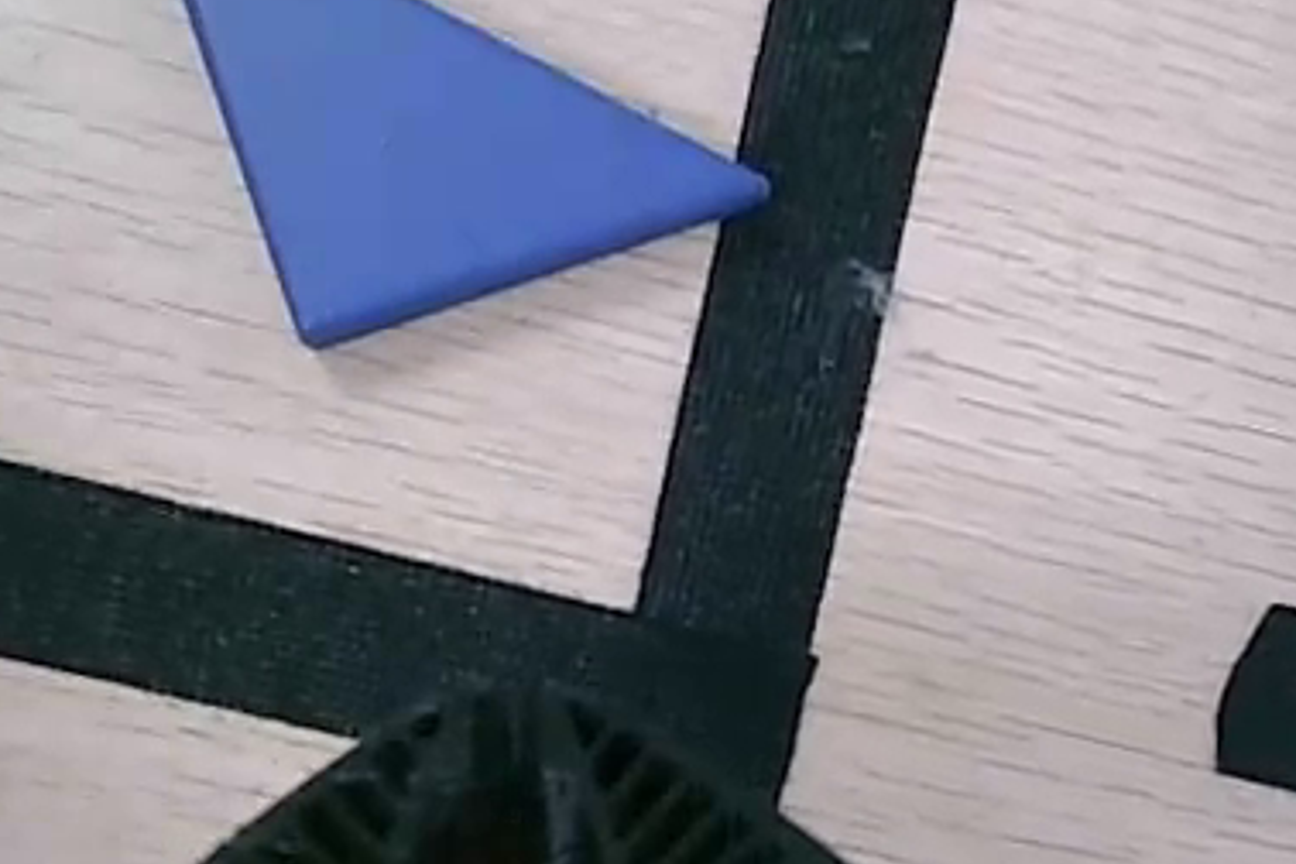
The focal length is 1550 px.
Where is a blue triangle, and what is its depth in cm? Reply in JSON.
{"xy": [420, 156], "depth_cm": 14.7}
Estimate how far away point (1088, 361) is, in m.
0.162
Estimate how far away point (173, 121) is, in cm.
15.4
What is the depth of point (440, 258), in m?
0.147
